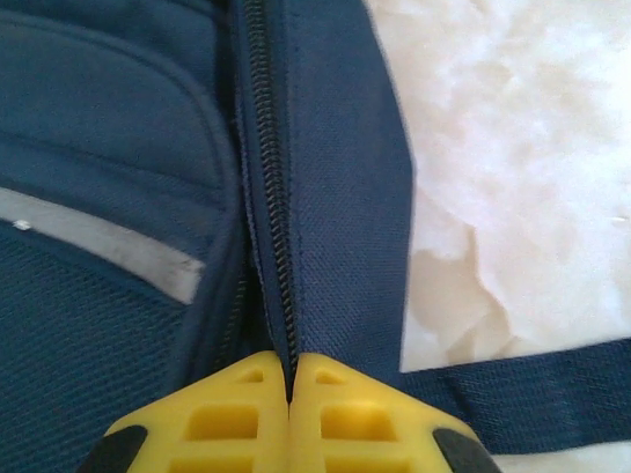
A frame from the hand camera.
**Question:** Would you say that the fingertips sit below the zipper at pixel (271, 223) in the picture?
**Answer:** Yes

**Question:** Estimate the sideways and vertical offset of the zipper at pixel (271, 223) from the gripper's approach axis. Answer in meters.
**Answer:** Left by 0.004 m; up by 0.026 m

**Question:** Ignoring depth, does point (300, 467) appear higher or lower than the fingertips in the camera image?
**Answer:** Lower

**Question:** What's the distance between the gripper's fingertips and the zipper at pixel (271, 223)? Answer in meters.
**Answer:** Approx. 0.034 m

